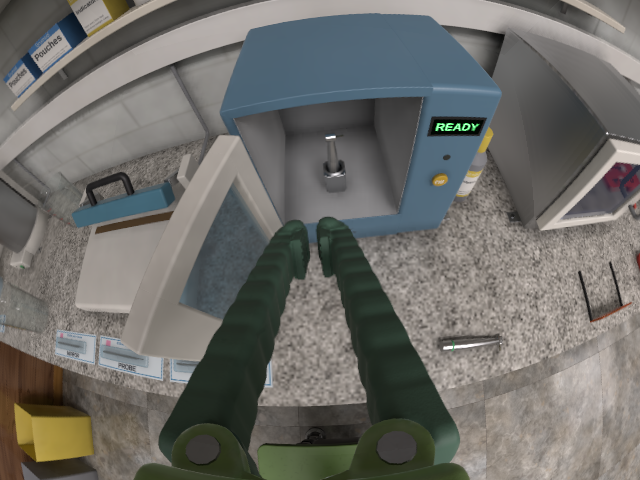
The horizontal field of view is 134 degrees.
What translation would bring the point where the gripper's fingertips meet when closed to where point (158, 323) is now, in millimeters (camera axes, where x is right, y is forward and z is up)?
(-102, -78, -53)

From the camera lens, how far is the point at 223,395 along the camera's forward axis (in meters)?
0.070

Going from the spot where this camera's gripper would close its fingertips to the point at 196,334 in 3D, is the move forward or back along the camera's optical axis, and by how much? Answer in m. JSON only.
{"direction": "back", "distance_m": 0.031}

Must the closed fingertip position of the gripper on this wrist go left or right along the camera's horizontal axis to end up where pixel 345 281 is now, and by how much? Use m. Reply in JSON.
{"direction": "right", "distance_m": 0.019}

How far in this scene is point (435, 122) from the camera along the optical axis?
0.241 metres

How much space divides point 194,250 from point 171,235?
2.1 cm

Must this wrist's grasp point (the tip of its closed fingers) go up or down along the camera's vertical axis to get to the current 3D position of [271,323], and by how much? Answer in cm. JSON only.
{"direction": "down", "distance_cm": 3.8}

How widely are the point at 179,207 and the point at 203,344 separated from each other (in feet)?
0.396

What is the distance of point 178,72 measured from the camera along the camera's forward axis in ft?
1.515

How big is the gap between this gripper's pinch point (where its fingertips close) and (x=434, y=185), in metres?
0.209

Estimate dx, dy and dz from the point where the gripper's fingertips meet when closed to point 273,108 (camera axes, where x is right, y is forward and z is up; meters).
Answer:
(-0.036, -0.010, 0.120)

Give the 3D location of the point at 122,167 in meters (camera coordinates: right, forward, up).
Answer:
(-0.606, 0.668, 0.223)

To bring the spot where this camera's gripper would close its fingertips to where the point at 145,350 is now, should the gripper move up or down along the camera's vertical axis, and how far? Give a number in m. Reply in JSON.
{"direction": "down", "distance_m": 0.070}

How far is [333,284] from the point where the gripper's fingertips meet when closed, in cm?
22.8

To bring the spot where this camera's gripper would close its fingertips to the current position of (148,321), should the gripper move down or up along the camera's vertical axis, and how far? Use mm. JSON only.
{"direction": "down", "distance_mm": 50}

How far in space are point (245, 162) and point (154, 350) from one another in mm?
168

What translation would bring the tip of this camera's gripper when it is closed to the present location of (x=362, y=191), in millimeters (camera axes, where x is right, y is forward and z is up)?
(75, 202, 81)

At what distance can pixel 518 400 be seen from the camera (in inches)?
37.63

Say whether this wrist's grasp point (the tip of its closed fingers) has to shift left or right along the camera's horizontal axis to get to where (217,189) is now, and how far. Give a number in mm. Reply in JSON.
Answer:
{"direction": "left", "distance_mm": 72}

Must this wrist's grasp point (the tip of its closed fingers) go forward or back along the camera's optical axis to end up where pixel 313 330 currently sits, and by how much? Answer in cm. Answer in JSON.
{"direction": "forward", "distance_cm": 18.6}
